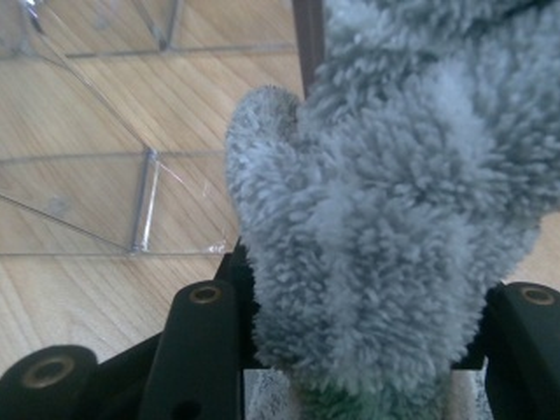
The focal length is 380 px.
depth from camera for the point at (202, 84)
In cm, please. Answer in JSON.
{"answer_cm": 18.4}

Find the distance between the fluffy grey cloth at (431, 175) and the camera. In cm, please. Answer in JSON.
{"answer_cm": 6.1}

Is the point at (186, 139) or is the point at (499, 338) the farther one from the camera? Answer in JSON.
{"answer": "point at (186, 139)"}

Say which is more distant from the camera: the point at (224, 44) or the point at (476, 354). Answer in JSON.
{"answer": "point at (224, 44)"}

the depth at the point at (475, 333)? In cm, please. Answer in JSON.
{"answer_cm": 7.2}

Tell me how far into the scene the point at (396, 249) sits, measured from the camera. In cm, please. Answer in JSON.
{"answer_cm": 6.4}

